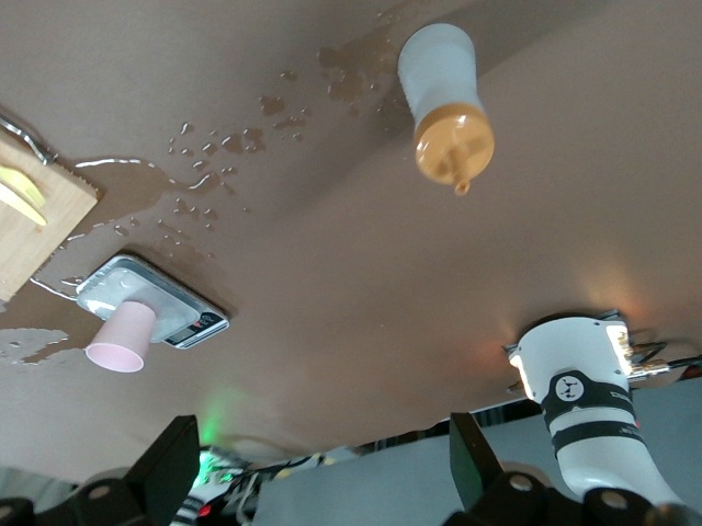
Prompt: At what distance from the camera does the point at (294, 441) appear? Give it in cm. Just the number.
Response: 112.8

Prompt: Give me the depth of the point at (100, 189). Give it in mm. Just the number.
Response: 531

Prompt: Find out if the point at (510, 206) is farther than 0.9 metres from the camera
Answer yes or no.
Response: No

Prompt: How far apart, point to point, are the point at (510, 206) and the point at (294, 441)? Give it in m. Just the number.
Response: 0.887

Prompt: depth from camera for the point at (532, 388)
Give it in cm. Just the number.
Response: 66.0

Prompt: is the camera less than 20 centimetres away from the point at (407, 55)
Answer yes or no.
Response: No

